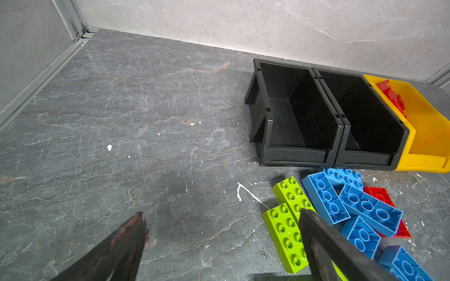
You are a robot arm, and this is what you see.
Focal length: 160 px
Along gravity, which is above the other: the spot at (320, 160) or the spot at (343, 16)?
the spot at (343, 16)
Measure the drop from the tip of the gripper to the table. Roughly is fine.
approx. 5 in
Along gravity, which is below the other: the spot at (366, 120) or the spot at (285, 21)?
the spot at (366, 120)
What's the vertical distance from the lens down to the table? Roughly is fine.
approx. 9 in
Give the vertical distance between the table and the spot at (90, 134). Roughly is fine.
approx. 0 in
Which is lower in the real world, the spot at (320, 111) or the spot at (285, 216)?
the spot at (285, 216)
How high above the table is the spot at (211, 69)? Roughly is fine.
approx. 0 in
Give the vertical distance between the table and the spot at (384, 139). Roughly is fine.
approx. 2 in
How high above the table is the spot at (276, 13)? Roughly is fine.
approx. 4 in
